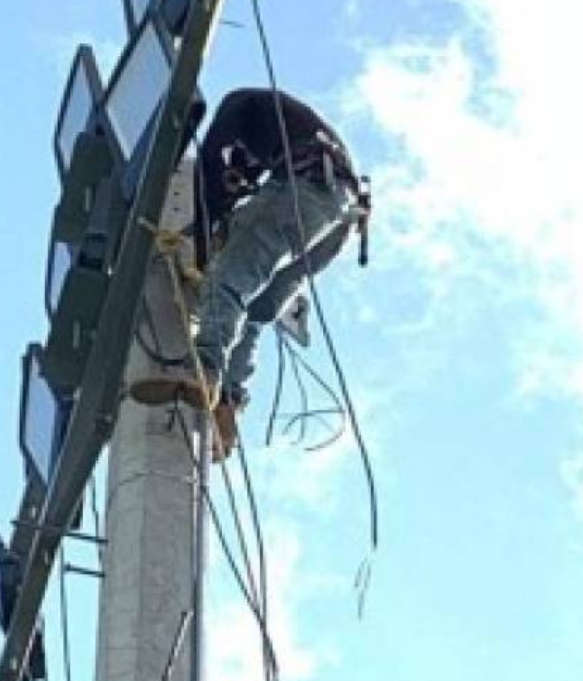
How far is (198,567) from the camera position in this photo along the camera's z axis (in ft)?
21.9

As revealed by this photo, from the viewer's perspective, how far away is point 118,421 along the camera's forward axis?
7.32 m

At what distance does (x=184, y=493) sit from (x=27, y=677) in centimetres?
131

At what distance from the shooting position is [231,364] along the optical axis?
7.83 metres

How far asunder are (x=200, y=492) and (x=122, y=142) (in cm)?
133

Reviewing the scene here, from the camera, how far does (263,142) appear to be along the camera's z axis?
876 centimetres

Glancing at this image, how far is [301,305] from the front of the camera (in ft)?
27.5

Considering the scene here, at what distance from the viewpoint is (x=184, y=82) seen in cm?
680

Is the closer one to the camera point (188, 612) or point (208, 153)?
point (188, 612)

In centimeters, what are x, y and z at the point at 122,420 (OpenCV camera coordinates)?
(-60, 28, 730)

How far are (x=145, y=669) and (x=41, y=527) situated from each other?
4.58ft

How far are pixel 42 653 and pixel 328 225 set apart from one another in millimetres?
2067

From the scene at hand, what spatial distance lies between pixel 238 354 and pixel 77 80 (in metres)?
1.35

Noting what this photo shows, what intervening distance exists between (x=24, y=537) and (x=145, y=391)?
3.72 ft

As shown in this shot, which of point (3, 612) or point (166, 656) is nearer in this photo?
point (166, 656)

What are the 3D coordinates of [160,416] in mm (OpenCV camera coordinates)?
(-462, 268, 7248)

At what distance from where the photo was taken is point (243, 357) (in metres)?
7.91

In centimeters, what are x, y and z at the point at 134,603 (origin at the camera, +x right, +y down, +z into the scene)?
(-50, 84, 649)

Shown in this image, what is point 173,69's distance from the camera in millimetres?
6839

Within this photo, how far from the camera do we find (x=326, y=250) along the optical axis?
8.52 meters

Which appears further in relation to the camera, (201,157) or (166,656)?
(201,157)
